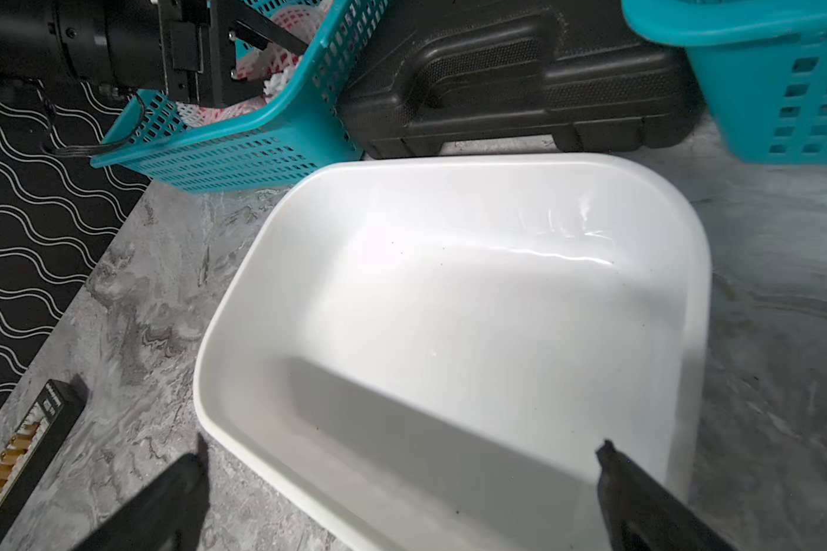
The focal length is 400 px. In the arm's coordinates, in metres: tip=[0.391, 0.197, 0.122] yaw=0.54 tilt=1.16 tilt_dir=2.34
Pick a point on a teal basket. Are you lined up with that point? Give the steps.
Teal basket: at (826, 10)
Where the gripper would land if lowered straight down: (529, 519)
Gap right in the picture ≈ 0.123 m
Gap up in the picture ≈ 0.093 m
Picture right, in the arm's axes = (cos(yaw), sin(yaw)) = (cos(0.54), sin(0.54)) = (0.858, 0.514)
Picture up, in the arm's axes = (-sin(yaw), cos(yaw)) = (-0.514, 0.858)
Move = gap right × picture right + gap up × picture up = 0.123 × (0.858, 0.514) + 0.093 × (-0.514, 0.858) = (0.058, 0.143) m
Goal = tip + move = (0.391, 0.197) + (0.058, 0.143) = (0.449, 0.340) m
Length of the move = √(0.058² + 0.143²) = 0.154 m
Lined up (within 0.02 m)? 0.154 ≥ 0.02, so no
